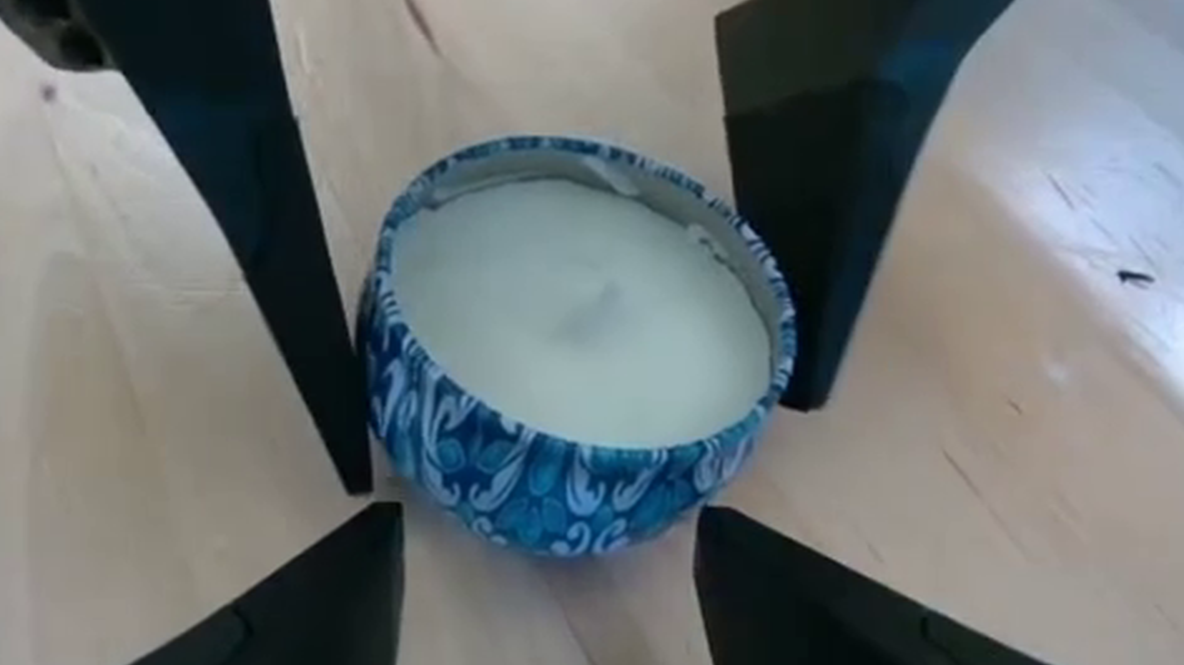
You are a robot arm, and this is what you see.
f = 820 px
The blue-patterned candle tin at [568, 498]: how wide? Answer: 0.055m
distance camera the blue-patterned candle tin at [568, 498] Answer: 0.100m
